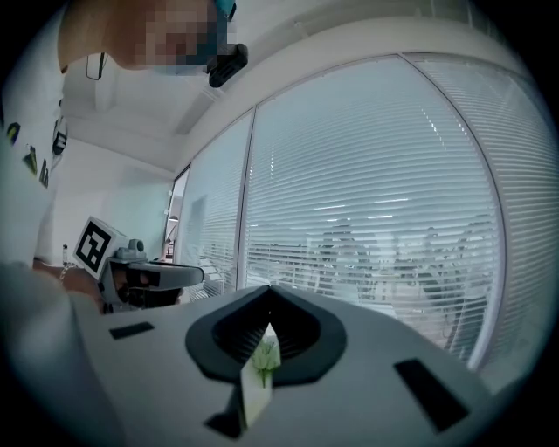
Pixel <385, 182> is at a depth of 0.351 m.
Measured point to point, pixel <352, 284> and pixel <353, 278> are 0.018 m apart.
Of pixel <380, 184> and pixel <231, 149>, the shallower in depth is pixel <380, 184>.
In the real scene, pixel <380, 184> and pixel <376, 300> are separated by 0.372 m, point to point.
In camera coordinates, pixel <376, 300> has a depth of 0.317 m.
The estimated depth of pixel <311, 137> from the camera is 0.536 m.
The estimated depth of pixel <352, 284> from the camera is 0.370 m.
